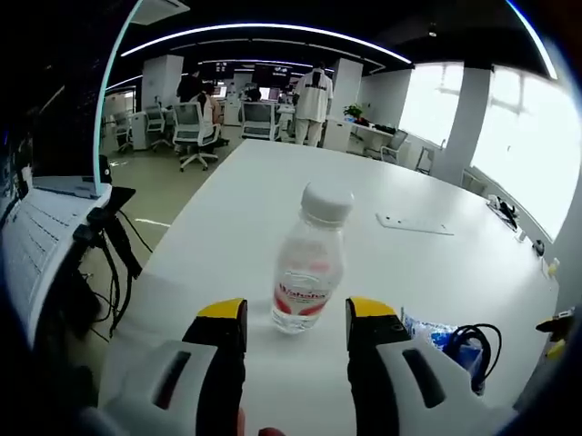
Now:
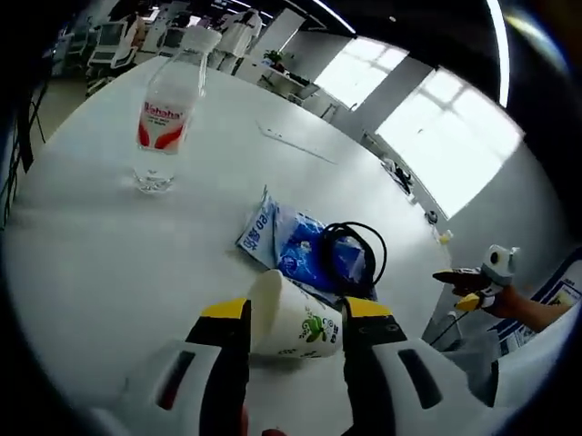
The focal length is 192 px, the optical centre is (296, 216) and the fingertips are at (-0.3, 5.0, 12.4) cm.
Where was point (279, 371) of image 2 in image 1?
out of view
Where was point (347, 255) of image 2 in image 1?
[468, 358]
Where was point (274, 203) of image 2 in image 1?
[407, 322]
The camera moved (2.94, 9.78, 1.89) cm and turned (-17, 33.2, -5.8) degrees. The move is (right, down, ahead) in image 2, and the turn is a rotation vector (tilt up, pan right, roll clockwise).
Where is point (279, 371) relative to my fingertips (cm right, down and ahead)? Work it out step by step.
In image 1: out of view, so can't triangulate
Depth: about 13.8 cm
Right of the camera: about -1.6 cm
Down from the camera: about 14.7 cm
From the fingertips = (right, down, depth) - fingertips = (-1.6, 14.7, 13.8) - (-0.3, 5.0, 12.4) = (-1.3, 9.7, 1.4) cm
Between the fingers? no
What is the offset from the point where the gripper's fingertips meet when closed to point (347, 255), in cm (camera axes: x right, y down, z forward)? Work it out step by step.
In image 1: (468, 358)
Lens distortion: too large to triangulate
Depth: about 26.2 cm
Right of the camera: about 7.2 cm
Down from the camera: about 5.6 cm
From the fingertips = (right, down, depth) - fingertips = (7.2, 5.6, 26.2) - (-0.3, 5.0, 12.4) = (7.5, 0.6, 13.8) cm
Between the fingers? no
